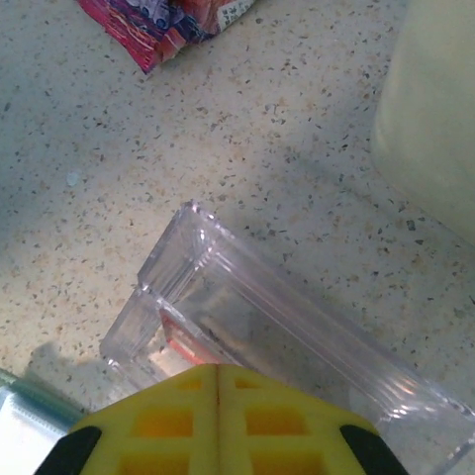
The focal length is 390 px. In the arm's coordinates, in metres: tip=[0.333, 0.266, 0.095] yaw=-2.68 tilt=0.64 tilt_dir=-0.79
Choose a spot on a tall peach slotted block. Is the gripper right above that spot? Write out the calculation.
Tall peach slotted block: at (459, 119)
Going straight down, the gripper lands at: (259, 344)
Offset right in the picture ≈ 0.060 m
Offset up in the picture ≈ 0.064 m
Picture right, in the arm's axes = (cos(yaw), sin(yaw)) = (cos(-2.68), sin(-2.68)) = (-0.895, -0.445)
Picture up, in the arm's axes = (-sin(yaw), cos(yaw)) = (0.445, -0.895)
Move = offset right * picture right + offset up * picture up = 0.060 * (-0.895, -0.445) + 0.064 * (0.445, -0.895) = (-0.025, -0.084) m
Goal = tip + move = (0.333, 0.266) + (-0.025, -0.084) = (0.308, 0.182) m
Distance to move = sqrt((-0.025)^2 + (-0.084)^2) = 0.088 m
Lined up (within 0.02 m)? 0.088 >= 0.02, so no
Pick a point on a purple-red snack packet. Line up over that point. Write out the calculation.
Purple-red snack packet: at (167, 22)
Going straight down, the gripper lands at: (259, 344)
Offset right in the picture ≈ -0.033 m
Offset up in the picture ≈ 0.142 m
Picture right, in the arm's axes = (cos(yaw), sin(yaw)) = (cos(-2.68), sin(-2.68)) = (-0.895, -0.445)
Picture up, in the arm's axes = (-sin(yaw), cos(yaw)) = (0.445, -0.895)
Move = offset right * picture right + offset up * picture up = -0.033 * (-0.895, -0.445) + 0.142 * (0.445, -0.895) = (0.093, -0.112) m
Goal = tip + move = (0.333, 0.266) + (0.093, -0.112) = (0.426, 0.154) m
Distance to move = sqrt(0.093^2 + (-0.112)^2) = 0.146 m
Already lined up (within 0.02 m)? 0.146 >= 0.02, so no
